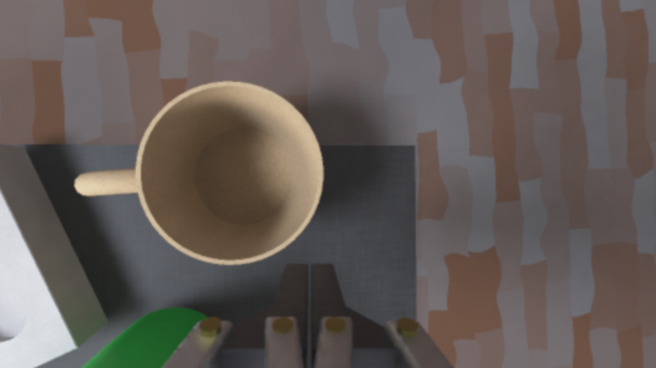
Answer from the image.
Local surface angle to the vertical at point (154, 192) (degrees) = 4
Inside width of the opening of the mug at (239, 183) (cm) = 6.8
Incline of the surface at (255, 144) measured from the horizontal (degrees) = 0
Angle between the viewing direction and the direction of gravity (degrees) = 9
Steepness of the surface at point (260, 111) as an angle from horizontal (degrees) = 85
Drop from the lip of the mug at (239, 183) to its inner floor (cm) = 6.8
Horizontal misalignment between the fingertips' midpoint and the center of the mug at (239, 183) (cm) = 4.4
